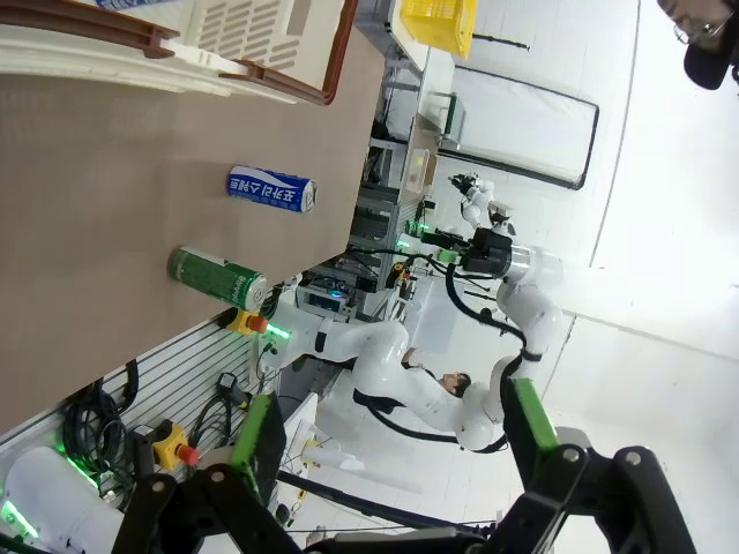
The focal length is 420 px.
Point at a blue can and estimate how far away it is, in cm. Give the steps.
Position in the image: (271, 191)
Edges: (268, 204), (274, 172)
Apparent span = √((274 - 268)² + (204 - 172)²) = 33 px
Physical span ≈ 4.7 cm
Distance from the camera = focal length · physical span / apparent span = 420 · 4.7 / 33 = 59.8 cm
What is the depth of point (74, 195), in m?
0.339
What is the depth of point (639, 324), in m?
4.131
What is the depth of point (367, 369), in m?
1.069
